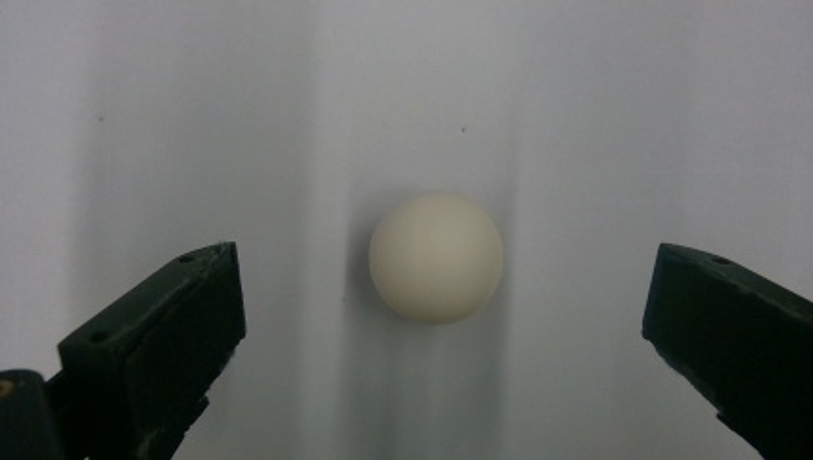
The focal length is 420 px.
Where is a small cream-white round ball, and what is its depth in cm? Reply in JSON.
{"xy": [436, 255], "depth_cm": 11.4}
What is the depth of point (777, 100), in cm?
15.0
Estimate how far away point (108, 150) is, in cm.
14.9
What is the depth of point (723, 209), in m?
0.151
